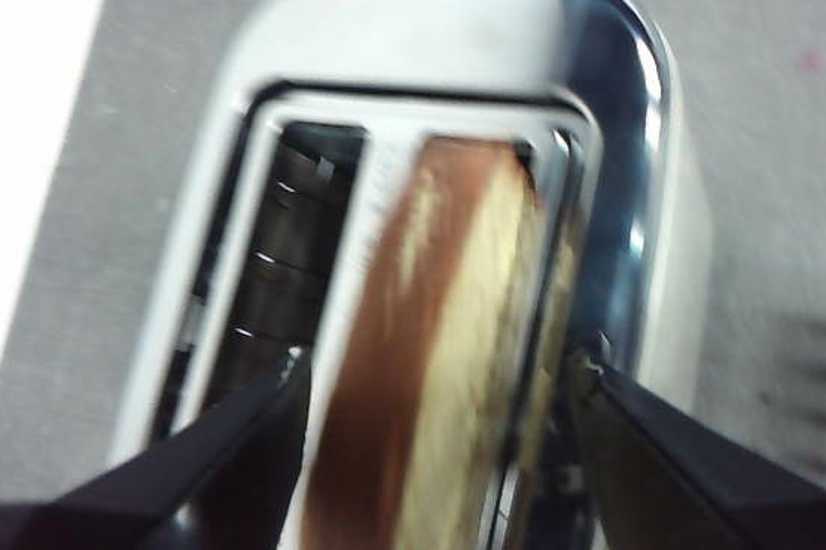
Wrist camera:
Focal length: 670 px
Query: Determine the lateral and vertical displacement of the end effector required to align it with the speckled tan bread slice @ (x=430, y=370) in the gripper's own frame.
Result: Shift 0.003 m left and 0.020 m down.
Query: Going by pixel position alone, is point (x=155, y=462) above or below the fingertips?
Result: In the image, point (x=155, y=462) is below the fingertips.
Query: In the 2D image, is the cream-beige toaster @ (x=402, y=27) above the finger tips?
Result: Yes.
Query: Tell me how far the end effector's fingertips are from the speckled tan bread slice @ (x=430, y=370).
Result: Approximately 0.039 m.
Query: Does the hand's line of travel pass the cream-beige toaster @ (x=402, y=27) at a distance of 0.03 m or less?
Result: no
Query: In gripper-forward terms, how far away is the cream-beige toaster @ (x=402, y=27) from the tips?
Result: Around 0.103 m forward.
